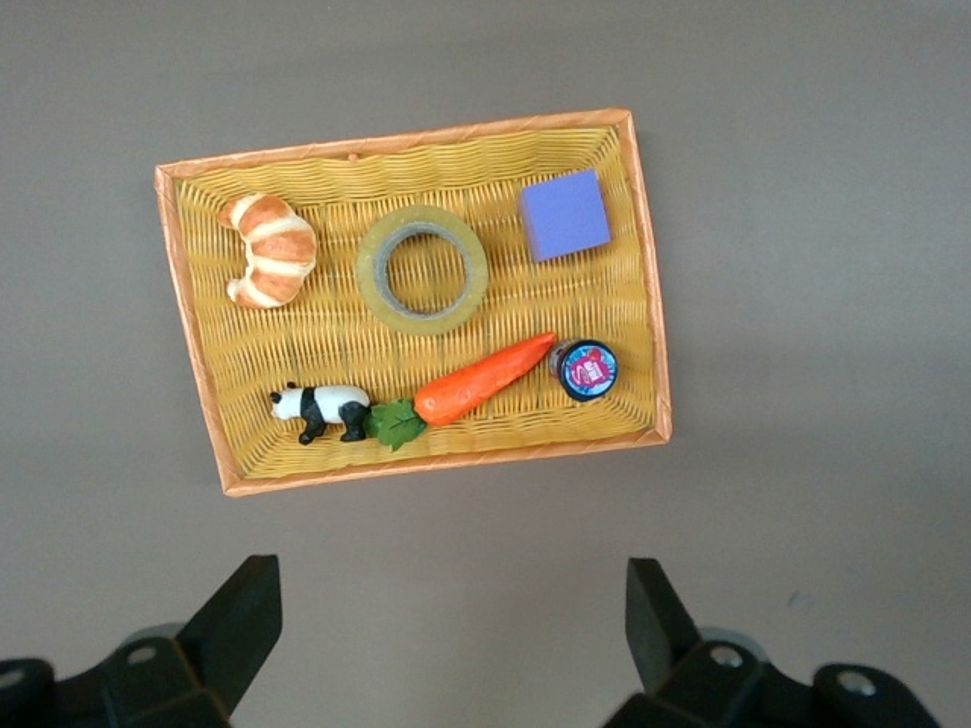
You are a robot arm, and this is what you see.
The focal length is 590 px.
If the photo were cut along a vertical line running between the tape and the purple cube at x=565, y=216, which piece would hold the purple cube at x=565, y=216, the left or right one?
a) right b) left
a

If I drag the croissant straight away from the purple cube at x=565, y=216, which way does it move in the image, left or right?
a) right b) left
b

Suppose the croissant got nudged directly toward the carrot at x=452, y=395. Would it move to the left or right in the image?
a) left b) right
b

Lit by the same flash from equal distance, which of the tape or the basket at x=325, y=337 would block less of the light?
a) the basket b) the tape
b

